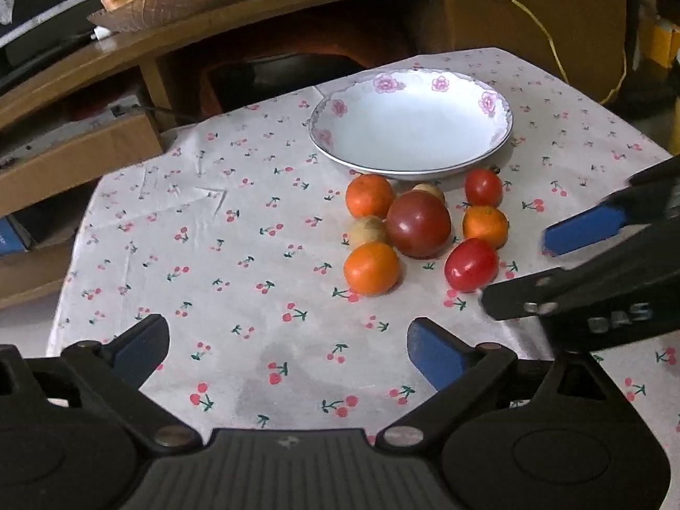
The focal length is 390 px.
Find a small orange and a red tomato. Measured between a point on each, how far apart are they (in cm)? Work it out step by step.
Small orange: at (373, 266), depth ≈ 22.5 cm
Red tomato: at (472, 264), depth ≈ 20.9 cm
Gap across the image ≈ 5.7 cm
Depth gap = 22.5 − 20.9 = 1.6 cm
Distance = √(gap across the image² + depth gap²) = √(5.7² + 1.6²) = 5.9 cm
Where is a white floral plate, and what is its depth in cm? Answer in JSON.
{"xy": [405, 124], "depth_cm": 35.7}
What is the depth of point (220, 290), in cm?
27.0
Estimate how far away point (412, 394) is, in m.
0.18
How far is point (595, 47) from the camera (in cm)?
48.0
